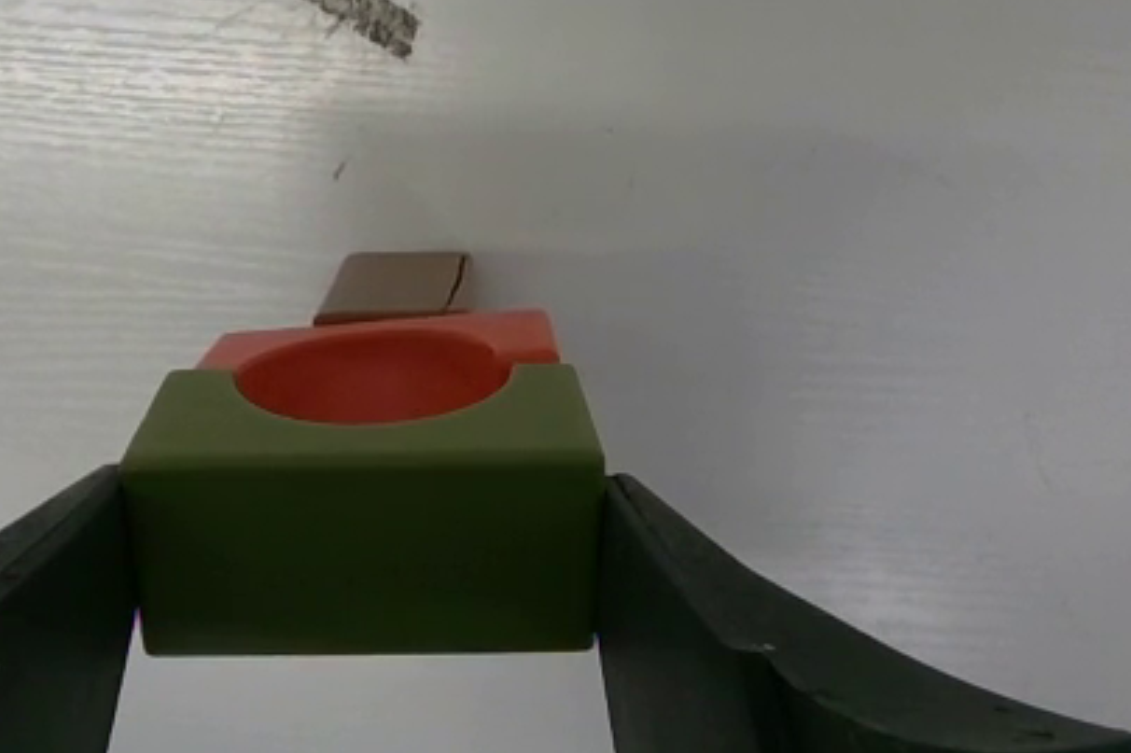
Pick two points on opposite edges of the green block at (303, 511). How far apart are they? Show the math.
Actual span ≈ 5.8 cm
Opposite edges: (128, 514), (601, 506)
Span in pixels = √((601 - 128)² + (514 - 506)²) = 473 px
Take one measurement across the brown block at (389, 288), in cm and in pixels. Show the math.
Actual span ≈ 2.7 cm
Opposite edges: (331, 288), (460, 288)
Span in pixels = 460 - 331 = 129 px
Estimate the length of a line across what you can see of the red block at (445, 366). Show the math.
Actual span ≈ 4.8 cm
Opposite edges: (237, 383), (558, 358)
Span in pixels = √((558 - 237)² + (383 - 358)²) = 322 px
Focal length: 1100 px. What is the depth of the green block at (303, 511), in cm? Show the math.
Distance from the camera = focal length · actual span / span in pixels = 1100 · 5.8 / 473 = 13.5 cm
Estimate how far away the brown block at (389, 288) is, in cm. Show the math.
Distance from the camera = focal length · actual span / span in pixels = 1100 · 2.7 / 129 = 23.0 cm
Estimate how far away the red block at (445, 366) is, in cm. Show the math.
Distance from the camera = focal length · actual span / span in pixels = 1100 · 4.8 / 322 = 16.4 cm
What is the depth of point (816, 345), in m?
0.26
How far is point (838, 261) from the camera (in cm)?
25.0
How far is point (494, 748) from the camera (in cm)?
28.8
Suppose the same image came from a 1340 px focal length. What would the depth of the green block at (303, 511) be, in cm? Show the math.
Distance from the camera = focal length · actual span / span in pixels = 1340 · 5.8 / 473 = 16.4 cm
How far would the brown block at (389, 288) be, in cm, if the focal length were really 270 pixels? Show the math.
Distance from the camera = focal length · actual span / span in pixels = 270 · 2.7 / 129 = 5.7 cm
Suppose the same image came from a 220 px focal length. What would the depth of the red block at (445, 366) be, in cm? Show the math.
Distance from the camera = focal length · actual span / span in pixels = 220 · 4.8 / 322 = 3.3 cm
